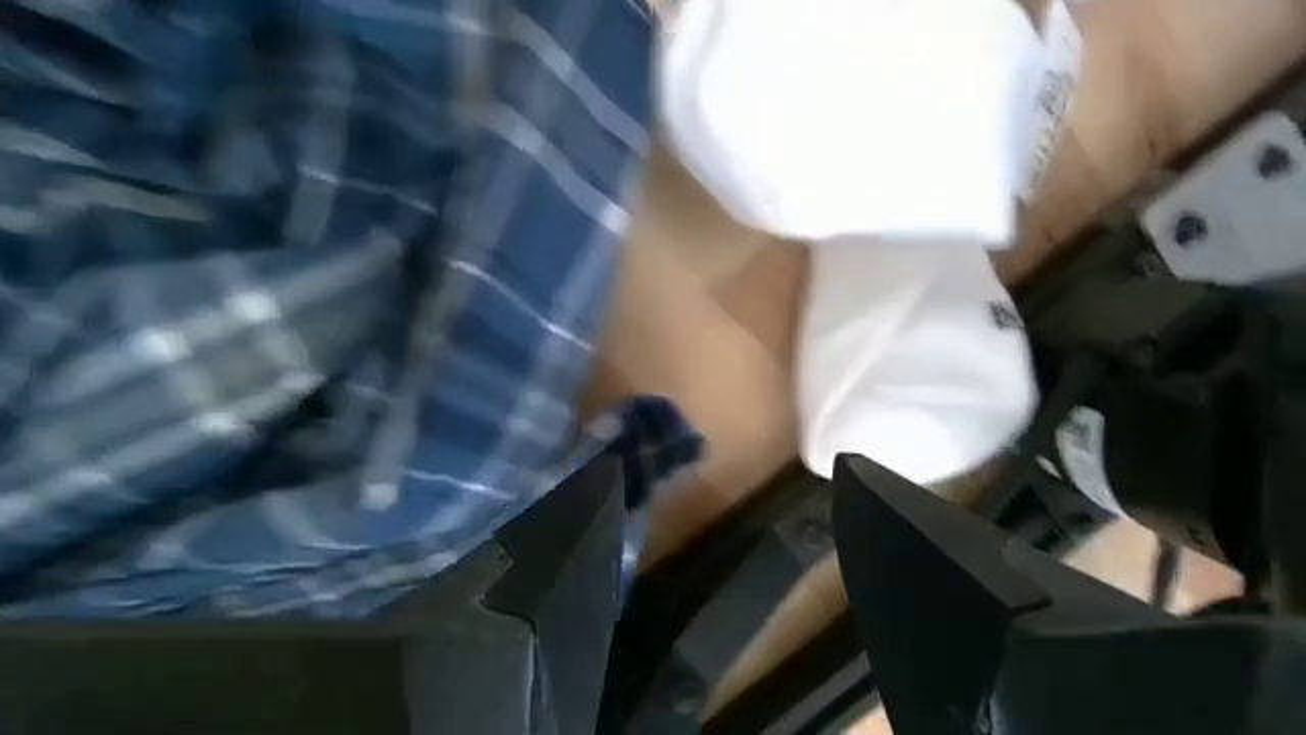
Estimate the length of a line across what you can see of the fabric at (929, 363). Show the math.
Actual size: about 6.0 cm
Opposite edges: (799, 358), (1031, 367)
Size in pixels = sqrt((1031 - 799)^2 + (367 - 358)^2) = 232 px
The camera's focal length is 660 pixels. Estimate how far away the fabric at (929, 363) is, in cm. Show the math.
Depth = focal length * actual size / size in pixels = 660 * 6.0 / 232 = 17.1 cm
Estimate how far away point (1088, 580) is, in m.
0.064
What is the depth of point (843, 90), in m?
0.139
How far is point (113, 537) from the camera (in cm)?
13.2
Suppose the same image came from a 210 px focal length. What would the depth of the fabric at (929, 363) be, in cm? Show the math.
Depth = focal length * actual size / size in pixels = 210 * 6.0 / 232 = 5.4 cm
